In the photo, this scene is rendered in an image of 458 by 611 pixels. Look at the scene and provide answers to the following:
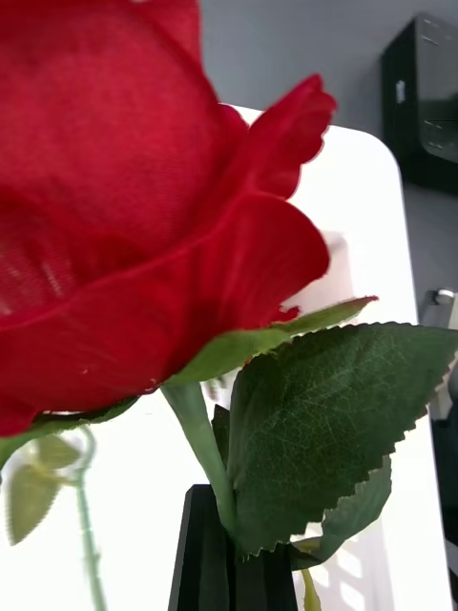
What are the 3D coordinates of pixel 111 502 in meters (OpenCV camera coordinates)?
(-0.085, 0.148, 0.281)

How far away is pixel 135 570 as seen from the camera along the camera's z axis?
0.28 metres

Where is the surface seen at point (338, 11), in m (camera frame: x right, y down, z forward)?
(0.484, -1.251, 1.572)

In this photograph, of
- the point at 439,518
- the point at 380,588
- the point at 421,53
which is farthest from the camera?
the point at 421,53

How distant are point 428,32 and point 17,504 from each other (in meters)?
1.93

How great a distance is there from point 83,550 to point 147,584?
0.06m

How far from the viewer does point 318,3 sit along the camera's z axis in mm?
1540

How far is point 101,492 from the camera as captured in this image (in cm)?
28.0

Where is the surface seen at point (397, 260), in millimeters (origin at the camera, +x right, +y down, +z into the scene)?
(201, -54, 432)

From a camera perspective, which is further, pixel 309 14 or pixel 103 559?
pixel 309 14

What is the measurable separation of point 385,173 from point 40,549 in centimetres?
50.3

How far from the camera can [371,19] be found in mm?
1630

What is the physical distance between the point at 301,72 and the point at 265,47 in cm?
16.3

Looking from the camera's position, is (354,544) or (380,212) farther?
(380,212)

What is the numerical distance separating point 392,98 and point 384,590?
1.71 m

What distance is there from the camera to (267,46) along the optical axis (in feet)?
4.63

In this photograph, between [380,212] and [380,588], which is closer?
[380,588]

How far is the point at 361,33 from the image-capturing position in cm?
159.6

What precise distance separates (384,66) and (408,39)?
0.13 metres

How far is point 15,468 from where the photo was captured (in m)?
0.27

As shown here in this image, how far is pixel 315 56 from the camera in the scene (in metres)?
1.49

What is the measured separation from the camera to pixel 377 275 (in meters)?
0.42

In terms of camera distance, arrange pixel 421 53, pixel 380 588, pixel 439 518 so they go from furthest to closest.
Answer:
pixel 421 53 → pixel 439 518 → pixel 380 588
